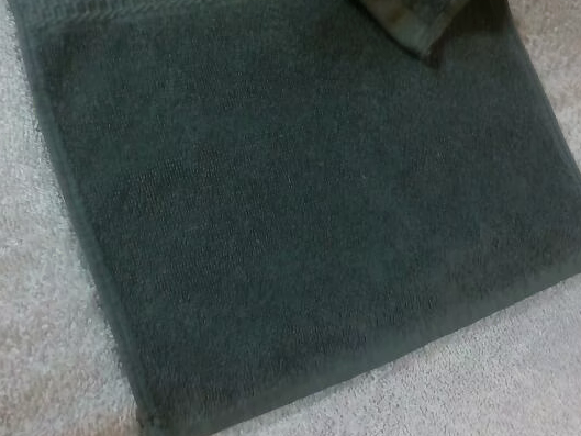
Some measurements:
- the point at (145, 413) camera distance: 0.327 m
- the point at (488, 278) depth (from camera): 0.401 m
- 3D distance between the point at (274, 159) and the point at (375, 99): 0.077 m
